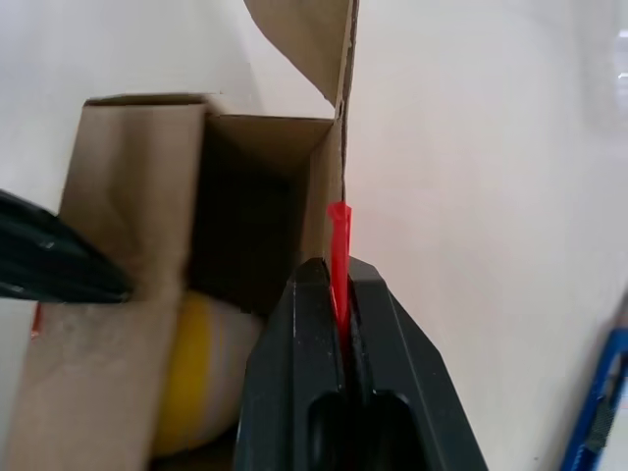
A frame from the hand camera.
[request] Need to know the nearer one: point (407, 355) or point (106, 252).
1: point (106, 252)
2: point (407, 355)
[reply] 2
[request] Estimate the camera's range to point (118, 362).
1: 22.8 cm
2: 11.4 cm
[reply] 2
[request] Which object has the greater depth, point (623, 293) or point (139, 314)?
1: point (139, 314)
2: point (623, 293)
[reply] 2
